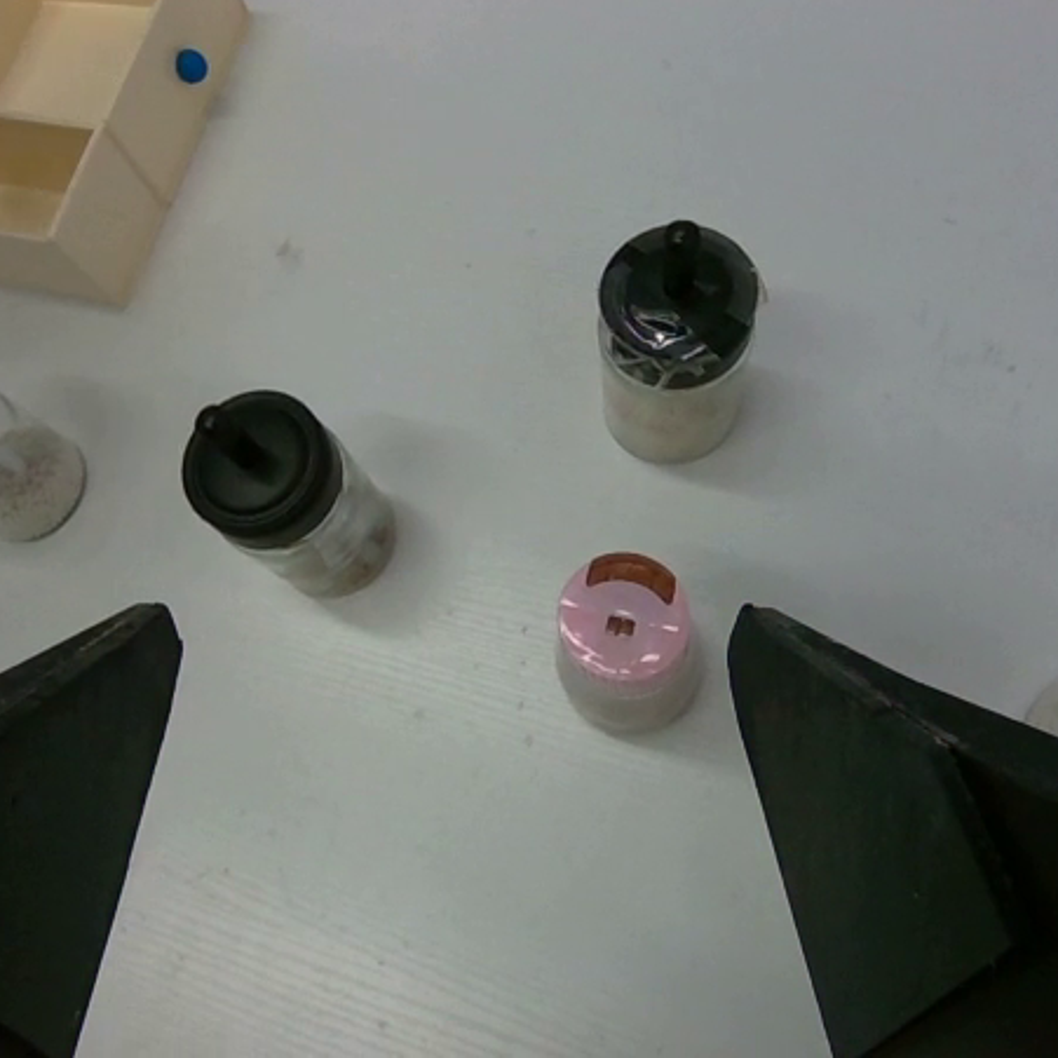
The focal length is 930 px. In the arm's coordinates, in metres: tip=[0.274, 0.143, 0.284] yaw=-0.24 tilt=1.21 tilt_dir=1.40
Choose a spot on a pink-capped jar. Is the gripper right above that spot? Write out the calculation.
Pink-capped jar: at (629, 665)
Spot straight below the gripper: (575, 750)
Gap right in the image ≈ 0.027 m
Gap up in the image ≈ 0.021 m
Image right, in the arm's axes = (cos(yaw), sin(yaw)) = (cos(-0.24), sin(-0.24)) = (0.971, -0.238)
Image up, in the arm's axes = (-sin(yaw), cos(yaw)) = (0.238, 0.971)
Move = gap right · image right + gap up · image up = 0.027 · (0.971, -0.238) + 0.021 · (0.238, 0.971) = (0.031, 0.014) m
New position = tip + move = (0.274, 0.143) + (0.031, 0.014) = (0.305, 0.157) m
Length of the move = √(0.031² + 0.014²) = 0.034 m
Lined up (within 0.02 m)? 0.034 ≥ 0.02, so no
